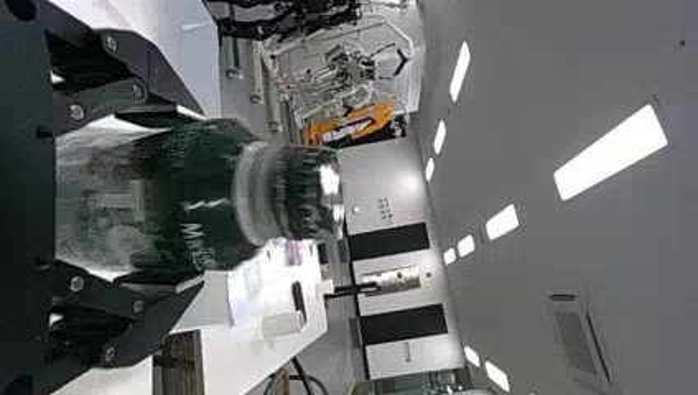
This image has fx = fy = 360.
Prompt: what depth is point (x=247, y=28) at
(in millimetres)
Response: 2481

